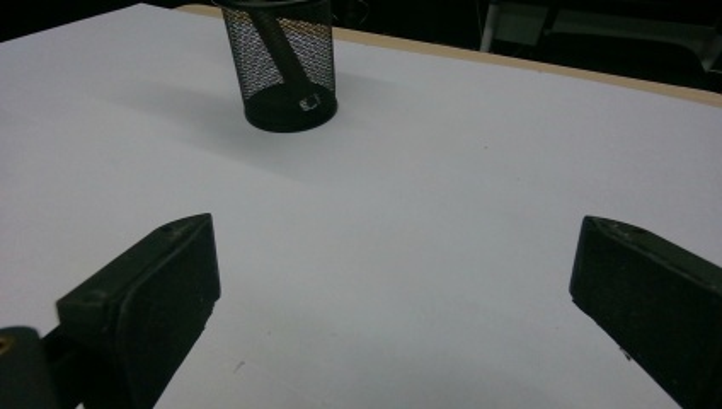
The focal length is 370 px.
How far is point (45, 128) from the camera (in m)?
0.31
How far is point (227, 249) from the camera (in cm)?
21.4
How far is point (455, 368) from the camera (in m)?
0.16
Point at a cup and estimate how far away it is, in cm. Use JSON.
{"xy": [280, 65], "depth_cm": 26.8}
